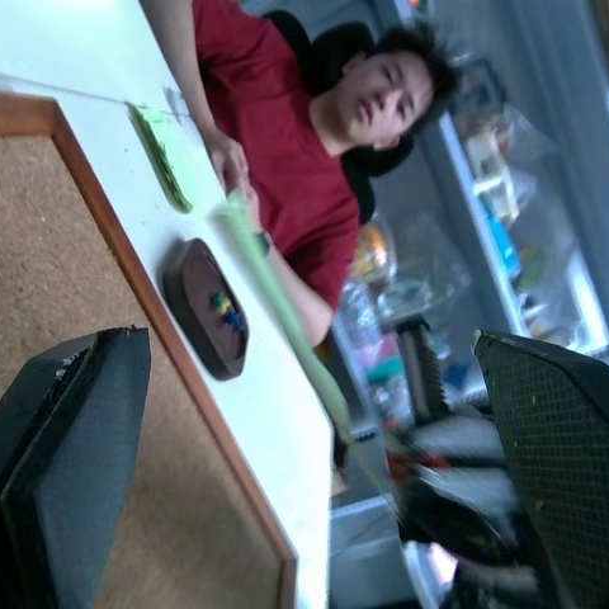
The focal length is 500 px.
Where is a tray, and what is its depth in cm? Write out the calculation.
Position in the image: (206, 310)
Edges: (173, 247), (239, 373)
Size in the image = √((239 - 173)² + (373 - 247)²) = 142 px
Actual size ≈ 10.2 cm
Distance = focal length · actual size / size in the image = 500 · 10.2 / 142 = 35.9 cm
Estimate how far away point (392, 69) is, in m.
0.90
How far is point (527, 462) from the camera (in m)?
0.09
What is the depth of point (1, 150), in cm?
20.1
